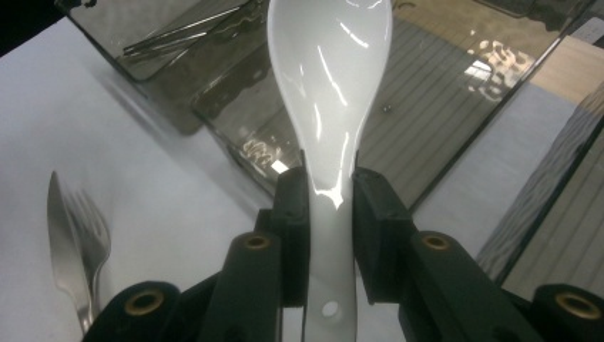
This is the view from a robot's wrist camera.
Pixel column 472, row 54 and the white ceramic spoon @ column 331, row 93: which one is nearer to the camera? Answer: the white ceramic spoon @ column 331, row 93
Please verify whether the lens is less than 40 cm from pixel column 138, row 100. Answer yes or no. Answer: yes
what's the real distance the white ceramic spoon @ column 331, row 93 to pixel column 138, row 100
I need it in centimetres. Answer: around 28.9 cm
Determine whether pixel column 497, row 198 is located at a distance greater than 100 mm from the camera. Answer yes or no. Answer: yes
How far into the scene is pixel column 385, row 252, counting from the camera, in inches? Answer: around 2.8 in
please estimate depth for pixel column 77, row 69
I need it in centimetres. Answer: around 34.9 cm
